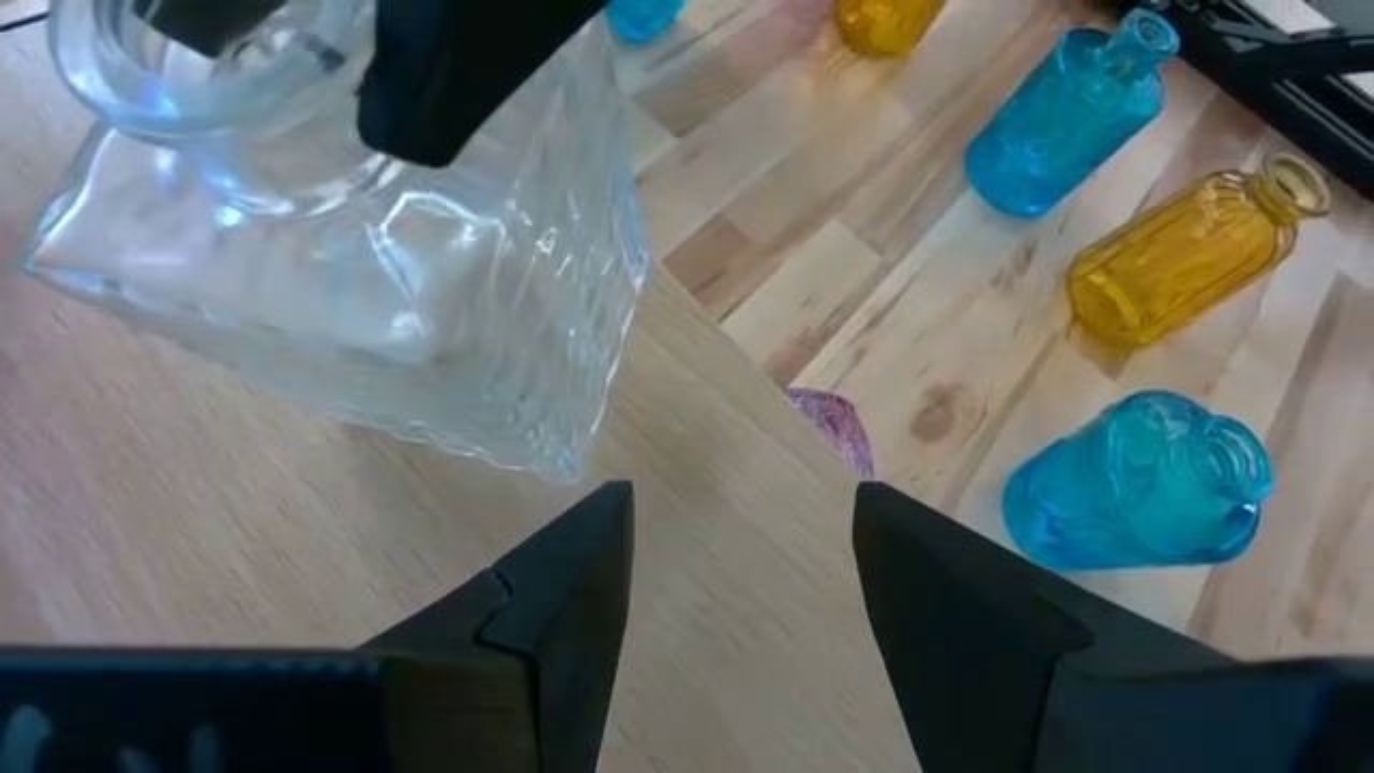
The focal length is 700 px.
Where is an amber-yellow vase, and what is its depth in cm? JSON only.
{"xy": [1214, 237], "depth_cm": 32.6}
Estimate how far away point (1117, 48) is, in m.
0.34
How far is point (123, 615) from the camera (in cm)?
11.9
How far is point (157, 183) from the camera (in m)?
0.07
